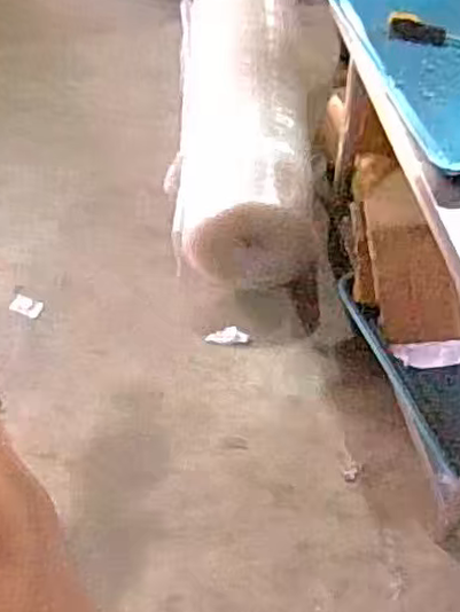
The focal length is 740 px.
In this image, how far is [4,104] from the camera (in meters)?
2.462

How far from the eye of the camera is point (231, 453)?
1.700 metres

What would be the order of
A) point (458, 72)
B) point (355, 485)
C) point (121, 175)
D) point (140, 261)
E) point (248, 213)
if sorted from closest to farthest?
point (458, 72), point (355, 485), point (248, 213), point (140, 261), point (121, 175)

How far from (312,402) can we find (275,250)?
0.377m

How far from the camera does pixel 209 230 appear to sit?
1.775 m

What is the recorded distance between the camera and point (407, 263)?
1.630 metres

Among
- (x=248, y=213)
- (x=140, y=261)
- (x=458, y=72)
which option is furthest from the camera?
(x=140, y=261)

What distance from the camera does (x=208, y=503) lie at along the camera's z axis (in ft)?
5.322

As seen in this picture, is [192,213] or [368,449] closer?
[368,449]

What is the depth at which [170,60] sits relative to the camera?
2.506 meters

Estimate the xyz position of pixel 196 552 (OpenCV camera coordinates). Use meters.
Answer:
(-0.071, 0.529, 1.547)

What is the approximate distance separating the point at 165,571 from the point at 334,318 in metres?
0.716

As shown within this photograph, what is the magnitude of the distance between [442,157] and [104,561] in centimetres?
104.3

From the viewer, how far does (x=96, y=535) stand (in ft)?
5.166

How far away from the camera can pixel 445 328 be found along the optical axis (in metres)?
1.581

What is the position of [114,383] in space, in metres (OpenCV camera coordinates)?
(-0.280, 0.191, 1.814)

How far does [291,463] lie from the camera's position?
165.9 cm

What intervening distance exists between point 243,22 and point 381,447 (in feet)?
4.187

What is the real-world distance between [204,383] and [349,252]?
1.556ft

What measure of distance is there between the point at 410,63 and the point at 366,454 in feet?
2.684

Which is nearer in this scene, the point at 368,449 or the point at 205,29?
the point at 368,449

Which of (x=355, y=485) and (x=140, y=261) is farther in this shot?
(x=140, y=261)

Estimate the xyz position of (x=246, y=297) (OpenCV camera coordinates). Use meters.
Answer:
(0.043, -0.020, 1.898)
